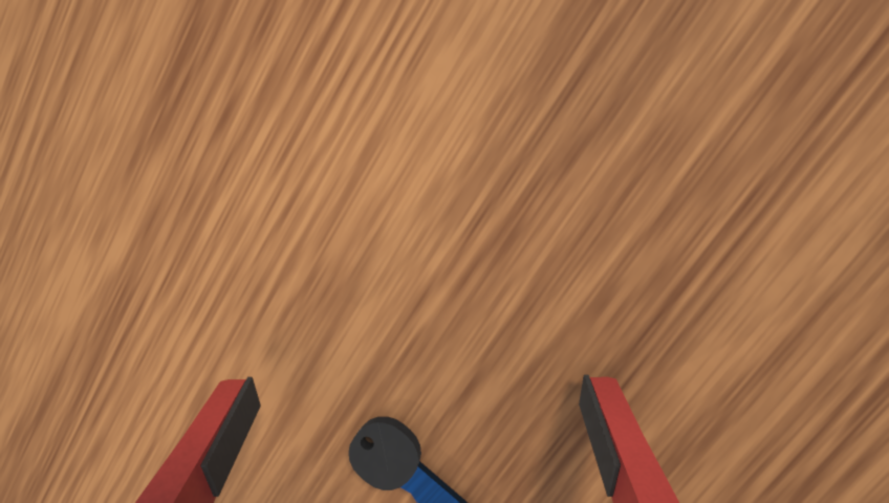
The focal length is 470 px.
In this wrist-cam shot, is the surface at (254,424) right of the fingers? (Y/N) N
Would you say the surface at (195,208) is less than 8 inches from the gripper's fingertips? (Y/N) Y
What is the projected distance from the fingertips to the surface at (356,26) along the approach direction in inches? about 1.8 inches
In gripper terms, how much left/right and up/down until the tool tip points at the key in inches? 0.3 inches left; 1.0 inches down
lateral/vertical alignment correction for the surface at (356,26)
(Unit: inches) 0.6 inches left; 3.2 inches up
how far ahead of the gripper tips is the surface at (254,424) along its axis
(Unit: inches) about 0.4 inches
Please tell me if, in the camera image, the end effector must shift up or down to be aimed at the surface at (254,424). down
